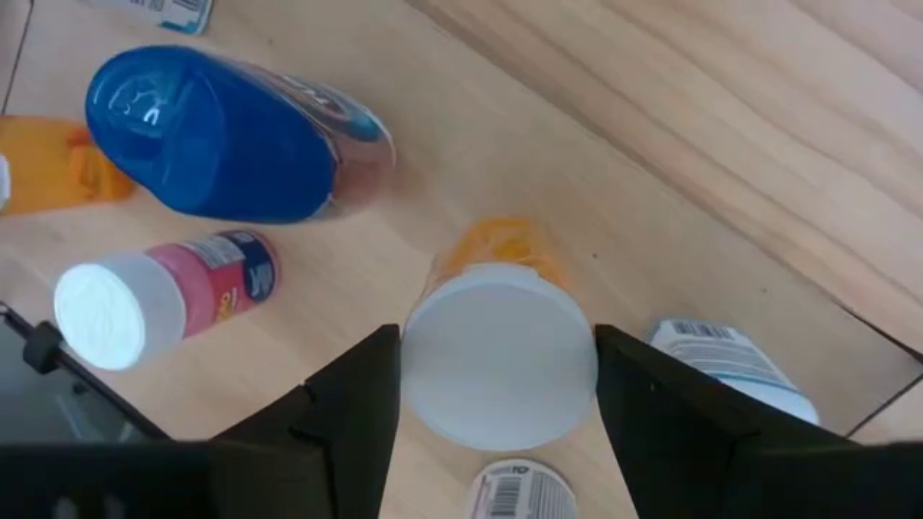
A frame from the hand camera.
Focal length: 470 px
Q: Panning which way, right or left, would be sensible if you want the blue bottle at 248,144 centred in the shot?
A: Left.
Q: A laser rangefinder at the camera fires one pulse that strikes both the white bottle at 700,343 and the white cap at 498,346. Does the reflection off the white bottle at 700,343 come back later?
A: Yes.
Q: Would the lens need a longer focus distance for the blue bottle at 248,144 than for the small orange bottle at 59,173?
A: No.
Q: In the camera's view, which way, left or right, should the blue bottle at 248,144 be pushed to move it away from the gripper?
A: Left.
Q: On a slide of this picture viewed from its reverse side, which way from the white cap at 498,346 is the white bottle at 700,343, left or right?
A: Left.
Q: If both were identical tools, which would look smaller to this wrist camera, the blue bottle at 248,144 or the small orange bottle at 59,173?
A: The small orange bottle.
